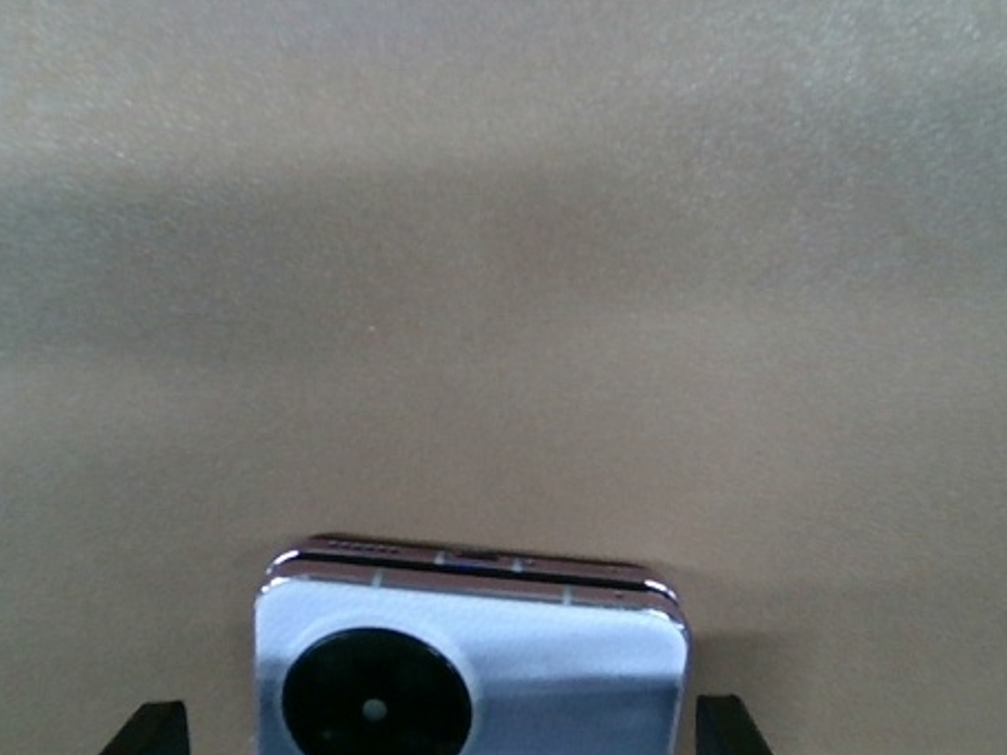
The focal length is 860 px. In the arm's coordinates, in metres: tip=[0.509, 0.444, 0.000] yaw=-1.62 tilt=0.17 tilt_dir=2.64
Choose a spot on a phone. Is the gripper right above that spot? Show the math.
Phone: pixel (474, 745)
Where the gripper would land: (444, 713)
Gap right in the picture ≈ 0.008 m
Gap up in the picture ≈ 0.008 m (measured parallel to the ground, though from here the point appears below the landing spot)
Picture right, in the arm's axes = (cos(yaw), sin(yaw)) = (cos(-1.62), sin(-1.62)) = (-0.049, -0.999)
Picture up, in the arm's axes = (-sin(yaw), cos(yaw)) = (0.999, -0.049)
Move = gap right · picture right + gap up · picture up = 0.008 · (-0.049, -0.999) + 0.008 · (0.999, -0.049) = (0.008, -0.008) m
New position = tip + move = (0.509, 0.444) + (0.008, -0.008) = (0.517, 0.436) m
Distance to move = √(0.008² + (-0.008)²) = 0.011 m
Lined up (within 0.02 m)? 0.011 < 0.02, so yes
